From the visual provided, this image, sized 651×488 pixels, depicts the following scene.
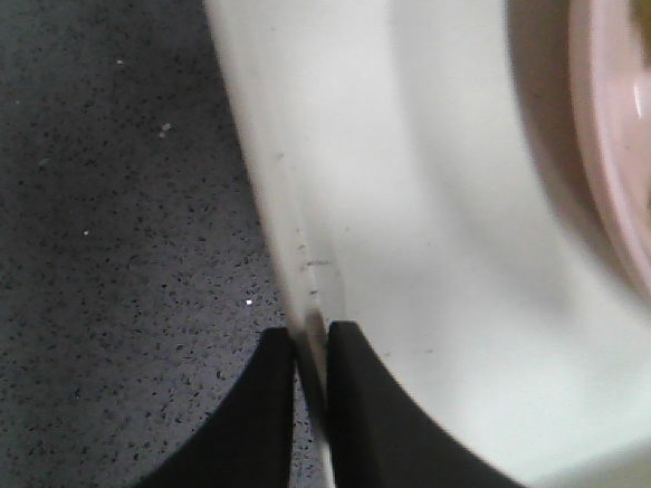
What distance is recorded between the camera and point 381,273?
0.137 m

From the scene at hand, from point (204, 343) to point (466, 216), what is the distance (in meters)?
0.138

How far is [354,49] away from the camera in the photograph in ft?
0.423

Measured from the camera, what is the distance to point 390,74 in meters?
0.133

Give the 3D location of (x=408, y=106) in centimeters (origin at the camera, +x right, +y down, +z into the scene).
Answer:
(2.0, -3.4, 13.5)

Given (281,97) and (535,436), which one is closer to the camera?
(281,97)

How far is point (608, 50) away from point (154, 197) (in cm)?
17.9

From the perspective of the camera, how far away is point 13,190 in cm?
23.3

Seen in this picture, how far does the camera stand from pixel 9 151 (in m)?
0.235

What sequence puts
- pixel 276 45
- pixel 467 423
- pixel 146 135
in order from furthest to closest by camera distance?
pixel 146 135, pixel 467 423, pixel 276 45

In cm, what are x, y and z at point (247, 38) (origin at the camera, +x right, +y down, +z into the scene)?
(-1.9, -5.0, 13.2)

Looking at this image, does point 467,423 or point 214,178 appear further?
point 214,178

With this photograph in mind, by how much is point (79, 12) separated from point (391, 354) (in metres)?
0.209

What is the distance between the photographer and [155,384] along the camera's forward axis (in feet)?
0.758

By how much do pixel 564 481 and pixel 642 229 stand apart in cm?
7.2

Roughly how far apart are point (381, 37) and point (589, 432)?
0.120 m

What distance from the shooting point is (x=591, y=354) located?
15.4cm

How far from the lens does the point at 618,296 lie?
0.154 meters

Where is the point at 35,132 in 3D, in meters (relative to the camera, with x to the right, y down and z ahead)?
(-0.127, -0.049, 0.237)

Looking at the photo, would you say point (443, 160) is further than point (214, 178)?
No

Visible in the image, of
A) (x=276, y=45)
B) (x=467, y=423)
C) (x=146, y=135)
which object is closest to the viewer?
(x=276, y=45)

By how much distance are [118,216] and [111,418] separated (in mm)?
84

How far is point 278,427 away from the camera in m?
0.079
